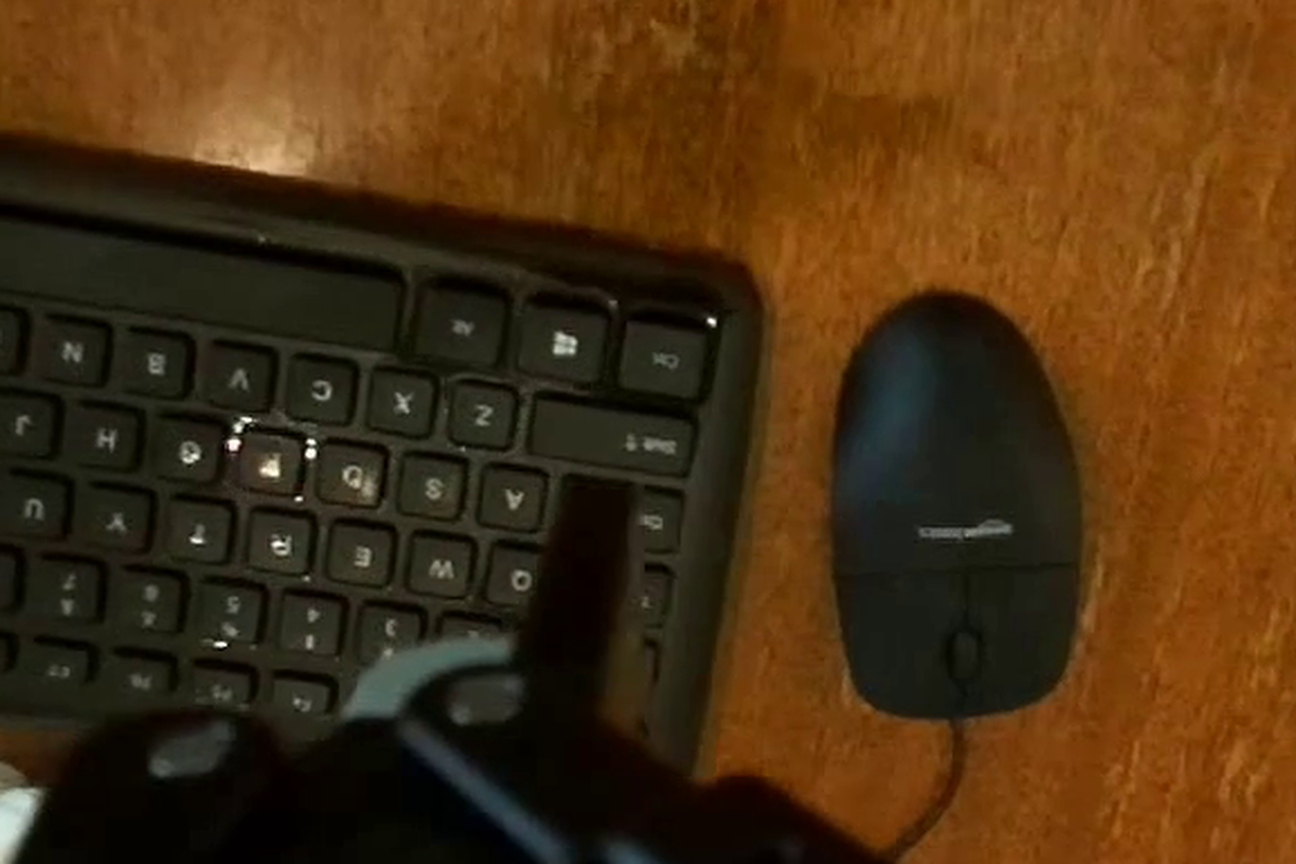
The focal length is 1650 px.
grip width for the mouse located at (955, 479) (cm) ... 6.1
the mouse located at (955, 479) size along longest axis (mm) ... 109
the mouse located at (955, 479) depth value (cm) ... 39.1
